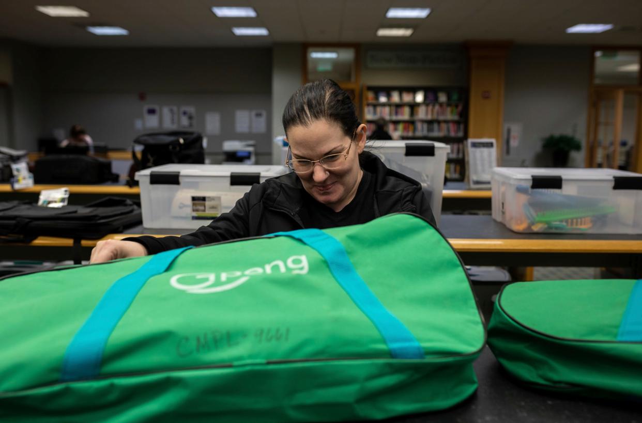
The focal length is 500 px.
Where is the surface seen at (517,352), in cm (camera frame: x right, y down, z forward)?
(27, 19, 69)

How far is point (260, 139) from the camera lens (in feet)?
31.3

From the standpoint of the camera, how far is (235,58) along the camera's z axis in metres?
9.31

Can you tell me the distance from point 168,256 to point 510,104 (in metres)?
9.16

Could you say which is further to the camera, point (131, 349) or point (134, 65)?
point (134, 65)

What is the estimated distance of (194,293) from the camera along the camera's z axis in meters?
0.61

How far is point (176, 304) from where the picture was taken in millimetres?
586

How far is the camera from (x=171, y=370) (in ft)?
1.75

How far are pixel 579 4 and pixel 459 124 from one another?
298 centimetres

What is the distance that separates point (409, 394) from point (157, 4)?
6694 mm

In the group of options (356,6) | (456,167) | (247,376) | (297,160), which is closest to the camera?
(247,376)

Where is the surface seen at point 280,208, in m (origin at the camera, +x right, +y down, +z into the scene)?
(-0.10, -0.01, 1.26)

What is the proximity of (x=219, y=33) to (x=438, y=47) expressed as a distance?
12.1ft

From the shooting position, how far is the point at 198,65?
369 inches

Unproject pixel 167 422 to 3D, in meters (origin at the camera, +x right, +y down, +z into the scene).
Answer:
(-0.16, 0.23, 0.54)

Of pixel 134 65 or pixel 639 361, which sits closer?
pixel 639 361

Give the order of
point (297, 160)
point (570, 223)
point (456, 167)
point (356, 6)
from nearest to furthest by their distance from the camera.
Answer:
1. point (297, 160)
2. point (570, 223)
3. point (356, 6)
4. point (456, 167)

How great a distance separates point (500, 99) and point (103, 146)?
6.49 meters

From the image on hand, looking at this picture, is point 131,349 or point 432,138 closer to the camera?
point 131,349

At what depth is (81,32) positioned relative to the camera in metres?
8.05

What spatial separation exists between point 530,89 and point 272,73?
460cm

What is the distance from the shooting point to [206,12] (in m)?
6.68

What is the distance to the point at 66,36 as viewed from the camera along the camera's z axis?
8.41 meters
